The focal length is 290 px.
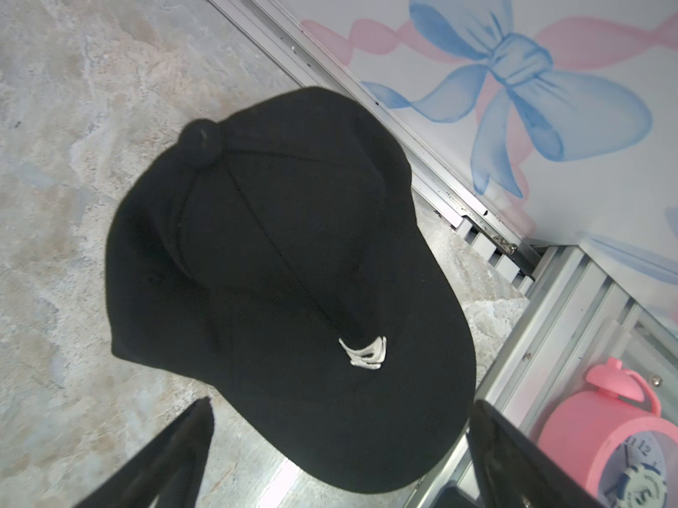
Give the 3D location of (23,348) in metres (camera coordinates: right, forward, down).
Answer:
(-0.200, 0.185, 0.056)

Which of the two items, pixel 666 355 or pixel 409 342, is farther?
pixel 666 355

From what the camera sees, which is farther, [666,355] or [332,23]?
[666,355]

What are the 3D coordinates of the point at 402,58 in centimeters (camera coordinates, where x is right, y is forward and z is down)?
(4.8, 21.3, -13.7)

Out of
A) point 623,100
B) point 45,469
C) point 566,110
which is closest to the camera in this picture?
point 623,100

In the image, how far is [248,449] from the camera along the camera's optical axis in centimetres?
20.4

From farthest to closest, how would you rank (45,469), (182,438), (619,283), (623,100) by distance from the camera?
(619,283), (45,469), (623,100), (182,438)

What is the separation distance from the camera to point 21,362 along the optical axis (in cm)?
18.4

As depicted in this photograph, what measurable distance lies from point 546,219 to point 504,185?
46mm

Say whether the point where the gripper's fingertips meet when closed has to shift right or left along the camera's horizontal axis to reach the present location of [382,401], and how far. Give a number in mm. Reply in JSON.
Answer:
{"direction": "right", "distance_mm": 28}

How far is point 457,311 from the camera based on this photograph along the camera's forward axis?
218mm

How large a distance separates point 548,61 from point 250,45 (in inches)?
7.55

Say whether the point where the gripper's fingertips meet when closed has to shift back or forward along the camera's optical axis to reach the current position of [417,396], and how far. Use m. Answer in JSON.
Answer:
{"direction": "forward", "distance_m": 0.107}

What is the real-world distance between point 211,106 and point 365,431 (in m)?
0.24

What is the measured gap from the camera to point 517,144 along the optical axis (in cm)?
20.2

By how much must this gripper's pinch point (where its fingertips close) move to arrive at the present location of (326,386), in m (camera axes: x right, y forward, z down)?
(-0.011, 0.094, 0.031)

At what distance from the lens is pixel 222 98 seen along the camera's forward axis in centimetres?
20.6

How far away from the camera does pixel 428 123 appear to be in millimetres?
246

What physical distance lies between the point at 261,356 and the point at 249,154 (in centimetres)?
12.2

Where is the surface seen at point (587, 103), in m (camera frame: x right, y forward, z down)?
(0.134, 0.151, -0.076)

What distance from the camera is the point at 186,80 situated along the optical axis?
7.96 inches

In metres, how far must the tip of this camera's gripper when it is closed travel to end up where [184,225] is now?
0.09

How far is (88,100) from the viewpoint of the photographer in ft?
0.63

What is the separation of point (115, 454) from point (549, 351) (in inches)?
13.20

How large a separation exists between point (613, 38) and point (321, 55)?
207mm

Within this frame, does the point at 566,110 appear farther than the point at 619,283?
No

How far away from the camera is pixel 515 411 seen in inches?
9.21
